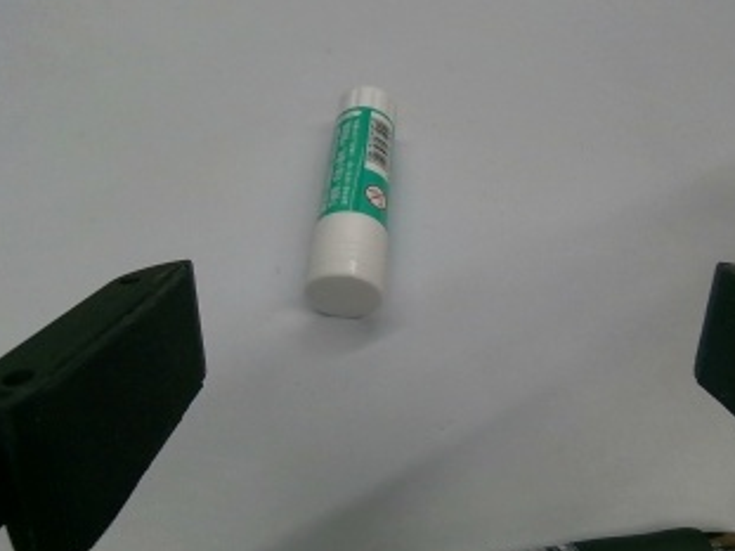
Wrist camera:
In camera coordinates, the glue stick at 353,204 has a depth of 173 millimeters.
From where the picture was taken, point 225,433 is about 152 millimeters away.
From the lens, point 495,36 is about 287 millimeters away.
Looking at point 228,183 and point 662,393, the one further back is point 228,183.
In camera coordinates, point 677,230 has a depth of 212 millimeters.
